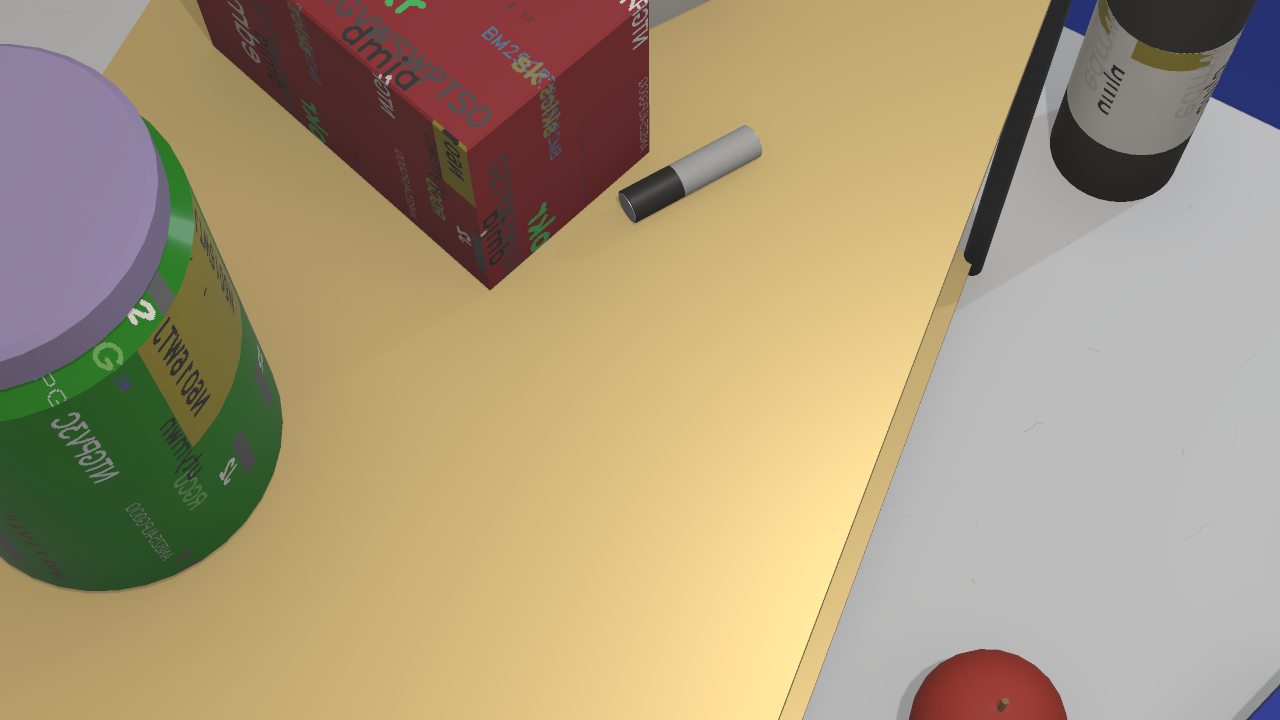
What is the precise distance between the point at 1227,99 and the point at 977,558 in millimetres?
1114

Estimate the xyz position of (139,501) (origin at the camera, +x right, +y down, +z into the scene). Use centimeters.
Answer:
(-12.0, 3.4, 42.7)

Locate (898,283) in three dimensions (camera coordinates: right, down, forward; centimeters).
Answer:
(7.4, -2.2, 51.3)

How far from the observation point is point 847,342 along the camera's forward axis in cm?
50.4

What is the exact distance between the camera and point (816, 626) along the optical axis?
728mm

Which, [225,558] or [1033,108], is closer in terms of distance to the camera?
[225,558]

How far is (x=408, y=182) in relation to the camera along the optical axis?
1.638ft

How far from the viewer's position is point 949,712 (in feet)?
2.198

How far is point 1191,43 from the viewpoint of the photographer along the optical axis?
72.0 cm

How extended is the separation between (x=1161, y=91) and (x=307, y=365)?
415mm

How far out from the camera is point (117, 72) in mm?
548

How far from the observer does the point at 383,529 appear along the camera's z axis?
0.480 metres

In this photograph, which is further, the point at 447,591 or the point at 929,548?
the point at 929,548

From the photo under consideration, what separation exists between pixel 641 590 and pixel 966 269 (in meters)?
0.375

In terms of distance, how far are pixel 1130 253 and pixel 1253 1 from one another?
0.143 metres

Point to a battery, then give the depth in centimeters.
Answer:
(690, 173), 51.8 centimeters

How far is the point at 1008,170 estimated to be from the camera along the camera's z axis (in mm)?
733

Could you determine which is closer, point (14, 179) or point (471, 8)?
point (14, 179)
